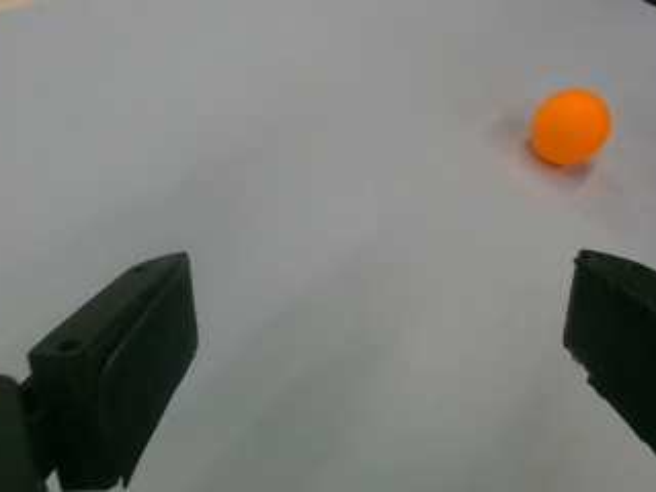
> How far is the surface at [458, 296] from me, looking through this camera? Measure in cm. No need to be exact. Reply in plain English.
The surface at [458, 296] sits 20 centimeters from the camera.
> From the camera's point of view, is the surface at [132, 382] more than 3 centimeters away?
Yes.
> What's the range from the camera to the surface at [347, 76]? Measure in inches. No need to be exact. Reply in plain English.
The surface at [347, 76] is at a depth of 11 inches.
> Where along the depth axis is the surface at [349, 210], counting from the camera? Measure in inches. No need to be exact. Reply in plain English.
Looking through the camera, the surface at [349, 210] is about 9 inches away.
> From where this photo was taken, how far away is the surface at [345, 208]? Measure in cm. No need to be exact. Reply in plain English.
The range from the camera to the surface at [345, 208] is 22 centimeters.
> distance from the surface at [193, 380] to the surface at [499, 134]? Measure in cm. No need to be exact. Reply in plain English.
Straight-line distance, the surface at [193, 380] to the surface at [499, 134]: 21 centimeters.
